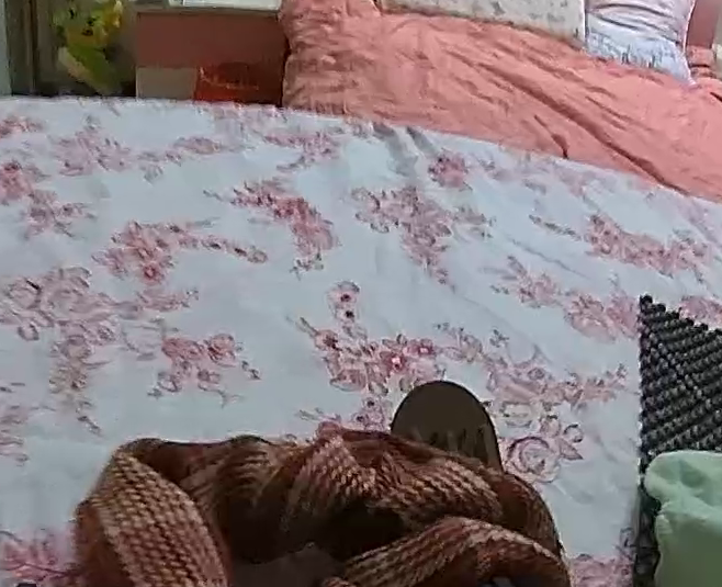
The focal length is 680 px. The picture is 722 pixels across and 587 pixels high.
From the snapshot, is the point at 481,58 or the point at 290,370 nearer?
the point at 290,370

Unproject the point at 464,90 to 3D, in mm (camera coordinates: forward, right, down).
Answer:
(1342, 218, -421)

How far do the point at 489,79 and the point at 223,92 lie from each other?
71.9 centimetres

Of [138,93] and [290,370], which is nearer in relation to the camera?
[290,370]

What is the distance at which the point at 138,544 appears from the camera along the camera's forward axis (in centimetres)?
11.4

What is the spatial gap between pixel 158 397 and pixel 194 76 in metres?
1.881

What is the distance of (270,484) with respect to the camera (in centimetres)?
13.1

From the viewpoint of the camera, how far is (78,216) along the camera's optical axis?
25.5cm

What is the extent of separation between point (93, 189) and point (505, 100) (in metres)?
1.204

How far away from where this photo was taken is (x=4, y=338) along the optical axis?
0.192 meters

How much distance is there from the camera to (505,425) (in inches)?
7.93

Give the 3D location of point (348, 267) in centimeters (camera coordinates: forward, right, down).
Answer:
(25.5, -0.5, -1.0)

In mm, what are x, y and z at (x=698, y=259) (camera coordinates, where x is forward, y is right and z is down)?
(333, 181, -26)

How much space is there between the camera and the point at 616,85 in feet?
5.583

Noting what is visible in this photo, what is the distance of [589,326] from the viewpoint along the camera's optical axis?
10.04 inches

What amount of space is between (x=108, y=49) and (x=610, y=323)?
2066 millimetres

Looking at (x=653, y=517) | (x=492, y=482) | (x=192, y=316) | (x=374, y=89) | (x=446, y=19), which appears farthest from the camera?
(x=446, y=19)

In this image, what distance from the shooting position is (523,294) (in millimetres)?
262

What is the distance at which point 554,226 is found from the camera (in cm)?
31.8

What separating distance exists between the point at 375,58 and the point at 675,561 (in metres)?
1.354

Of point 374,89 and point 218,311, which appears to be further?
point 374,89

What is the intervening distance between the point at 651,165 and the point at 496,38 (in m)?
0.695

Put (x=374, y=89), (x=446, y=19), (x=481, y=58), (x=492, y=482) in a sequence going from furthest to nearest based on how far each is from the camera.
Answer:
(x=446, y=19), (x=481, y=58), (x=374, y=89), (x=492, y=482)
